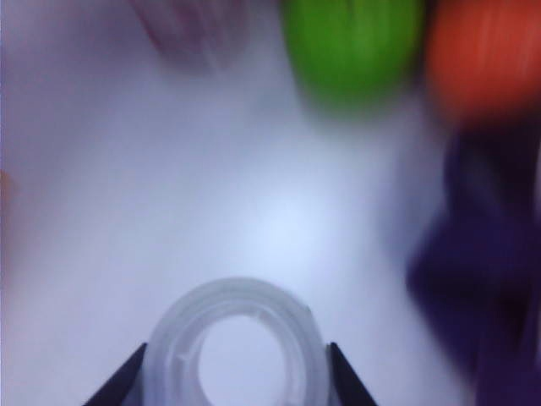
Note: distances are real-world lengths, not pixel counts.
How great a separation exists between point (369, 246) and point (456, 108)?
9.5 cm

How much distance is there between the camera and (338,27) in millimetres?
209

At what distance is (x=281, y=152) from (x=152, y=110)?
106mm

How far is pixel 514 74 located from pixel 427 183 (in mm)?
79

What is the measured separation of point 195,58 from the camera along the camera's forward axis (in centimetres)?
27.9

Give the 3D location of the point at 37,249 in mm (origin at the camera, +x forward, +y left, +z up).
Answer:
(268, 165, -33)

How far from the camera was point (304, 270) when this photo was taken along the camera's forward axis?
0.790ft

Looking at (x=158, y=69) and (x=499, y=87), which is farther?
(x=158, y=69)

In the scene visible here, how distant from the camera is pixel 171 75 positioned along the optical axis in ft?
0.98

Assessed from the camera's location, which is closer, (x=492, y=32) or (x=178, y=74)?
(x=492, y=32)

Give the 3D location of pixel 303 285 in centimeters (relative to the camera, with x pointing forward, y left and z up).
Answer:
(23.8, -1.8, -5.2)

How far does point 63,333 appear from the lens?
0.25 m

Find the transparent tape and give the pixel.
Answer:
(177, 338)

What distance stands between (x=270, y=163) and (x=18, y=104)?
0.21 metres

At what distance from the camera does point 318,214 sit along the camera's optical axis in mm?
251

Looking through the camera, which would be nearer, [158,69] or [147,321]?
[147,321]

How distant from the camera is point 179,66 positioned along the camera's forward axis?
0.983 feet

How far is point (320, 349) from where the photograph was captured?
0.22m
